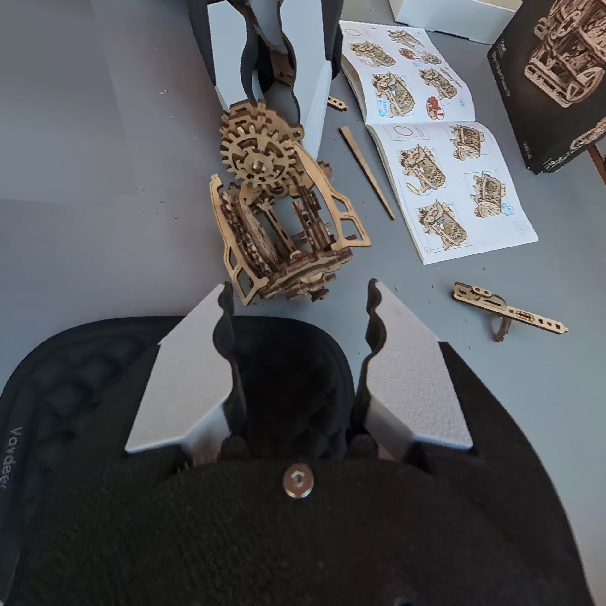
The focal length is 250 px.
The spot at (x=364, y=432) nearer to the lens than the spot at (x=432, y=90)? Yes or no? Yes
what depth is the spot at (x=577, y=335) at Roughly 0.228 m.
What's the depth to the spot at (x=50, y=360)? It's roughly 0.126 m from the lens.
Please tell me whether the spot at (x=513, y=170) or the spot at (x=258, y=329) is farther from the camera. The spot at (x=513, y=170) sits farther back.
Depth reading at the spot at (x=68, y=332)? About 0.133 m from the camera.
